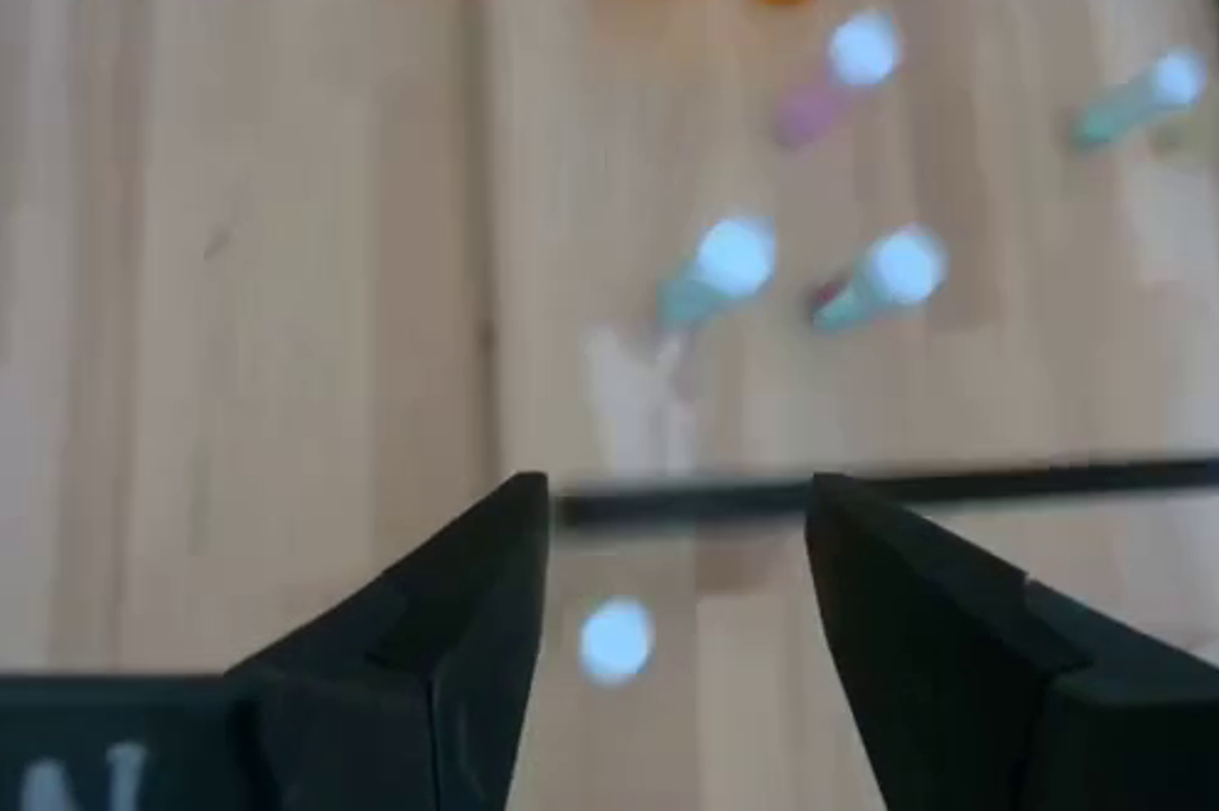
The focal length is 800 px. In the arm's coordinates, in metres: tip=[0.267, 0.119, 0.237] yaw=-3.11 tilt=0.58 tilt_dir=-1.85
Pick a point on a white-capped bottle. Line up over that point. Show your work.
White-capped bottle: at (615, 642)
Where the gripper would land: (527, 513)
Offset right in the image ≈ 0.028 m
Offset up in the image ≈ -0.047 m
Image right, in the arm's axes = (cos(yaw), sin(yaw)) = (cos(-3.11), sin(-3.11)) = (-1.000, -0.032)
Image up, in the arm's axes = (-sin(yaw), cos(yaw)) = (0.032, -1.000)
Move = offset right × image right + offset up × image up = 0.028 × (-1.000, -0.032) + (-0.047) × (0.032, -1.000) = (-0.030, 0.046) m
New position = tip + move = (0.267, 0.119) + (-0.030, 0.046) = (0.237, 0.165) m
Length of the move = √((-0.030)² + 0.046²) = 0.055 m
Lined up before the move (within 0.02 m)? 0.055 ≥ 0.02, so no
